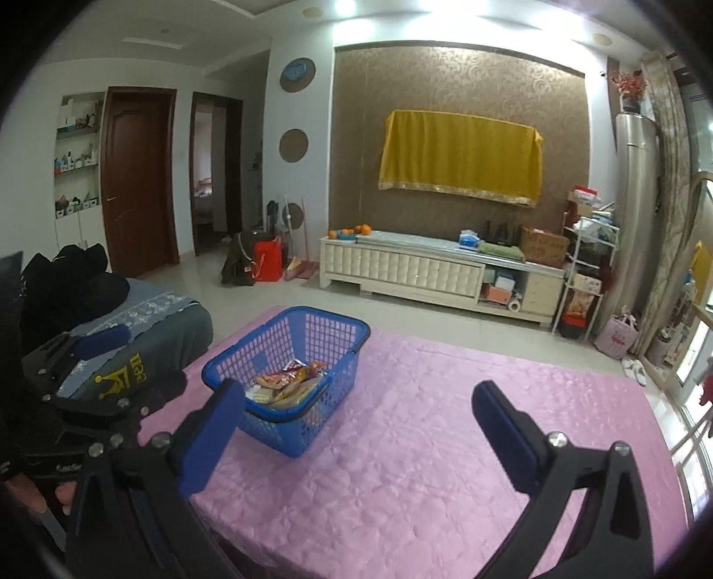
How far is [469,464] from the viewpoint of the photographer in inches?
13.31

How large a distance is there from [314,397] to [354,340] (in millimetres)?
196

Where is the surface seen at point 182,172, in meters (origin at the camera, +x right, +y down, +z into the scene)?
(-1.892, -1.418, 2.266)

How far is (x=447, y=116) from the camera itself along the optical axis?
4.864ft

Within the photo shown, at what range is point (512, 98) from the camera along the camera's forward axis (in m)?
1.288

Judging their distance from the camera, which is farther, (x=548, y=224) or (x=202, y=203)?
(x=202, y=203)

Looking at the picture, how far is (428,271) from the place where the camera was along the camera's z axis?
5.573 feet

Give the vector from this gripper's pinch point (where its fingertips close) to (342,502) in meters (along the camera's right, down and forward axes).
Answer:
(-0.021, 0.226, 0.160)

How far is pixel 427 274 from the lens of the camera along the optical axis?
5.612ft

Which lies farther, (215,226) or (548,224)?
(215,226)

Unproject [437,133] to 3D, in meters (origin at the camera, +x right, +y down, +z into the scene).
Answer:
(0.551, -1.163, 1.555)

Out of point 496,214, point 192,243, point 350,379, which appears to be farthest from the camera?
point 192,243

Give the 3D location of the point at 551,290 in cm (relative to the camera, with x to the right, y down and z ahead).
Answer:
(125.0, -8.3, 144.4)

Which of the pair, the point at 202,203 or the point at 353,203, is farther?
the point at 202,203

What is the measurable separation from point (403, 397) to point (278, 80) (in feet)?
8.579

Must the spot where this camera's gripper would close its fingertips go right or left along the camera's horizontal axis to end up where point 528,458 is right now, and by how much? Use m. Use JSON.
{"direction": "right", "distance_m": 0.054}

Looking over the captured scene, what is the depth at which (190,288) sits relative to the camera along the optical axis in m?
1.971

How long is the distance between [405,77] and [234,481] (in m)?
2.326

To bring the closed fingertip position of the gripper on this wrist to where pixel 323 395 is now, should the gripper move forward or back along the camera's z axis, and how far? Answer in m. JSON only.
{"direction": "forward", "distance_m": 0.227}

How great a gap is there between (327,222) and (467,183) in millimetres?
1137

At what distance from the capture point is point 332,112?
1.793m

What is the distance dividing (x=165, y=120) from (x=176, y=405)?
9.943 ft

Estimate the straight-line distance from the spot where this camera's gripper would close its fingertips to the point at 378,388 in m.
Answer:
0.399

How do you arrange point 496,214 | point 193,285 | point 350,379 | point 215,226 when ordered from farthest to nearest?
point 215,226 → point 193,285 → point 496,214 → point 350,379

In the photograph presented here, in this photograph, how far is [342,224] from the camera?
7.138 feet

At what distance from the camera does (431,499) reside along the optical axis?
0.291 m

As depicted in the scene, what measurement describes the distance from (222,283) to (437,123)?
2057 millimetres
